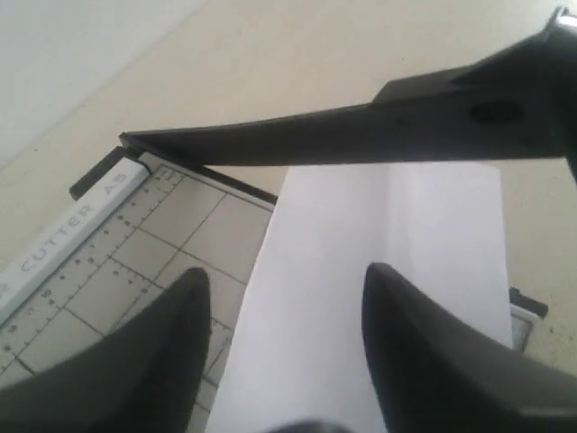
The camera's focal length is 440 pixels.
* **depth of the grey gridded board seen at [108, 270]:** 21.9 cm
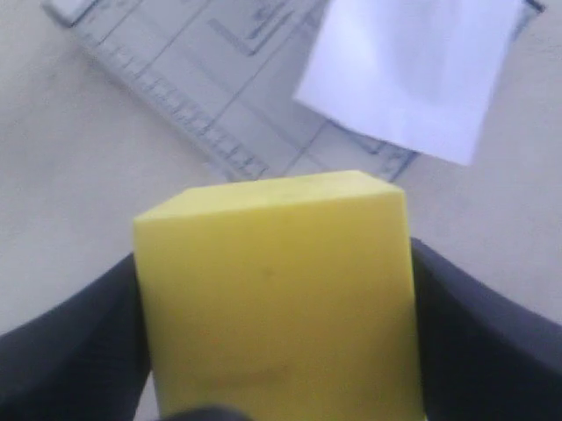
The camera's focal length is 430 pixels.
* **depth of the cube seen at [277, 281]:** 9.9 cm
